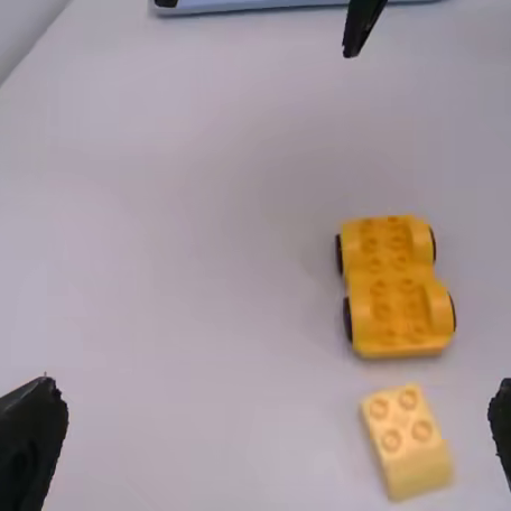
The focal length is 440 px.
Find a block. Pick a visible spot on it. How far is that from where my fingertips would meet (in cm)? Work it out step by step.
Where the fingertips would meet: pixel (274, 405), depth ≈ 9.5 cm
Block: pixel (406, 442), depth ≈ 21.0 cm
Ahead = object depth - fingertip depth = 21.0 - 9.5 = 11.5 cm
Right of the fingertips ≈ 6.4 cm
Down from the fingertips ≈ 6.0 cm
Straight-line distance = sqrt(ahead^2 + right^2 + down^2) = sqrt(11.5^2 + 6.4^2 + 6.0^2) = 14.5 cm
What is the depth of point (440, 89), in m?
0.39
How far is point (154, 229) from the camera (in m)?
0.34
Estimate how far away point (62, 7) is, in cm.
63.9
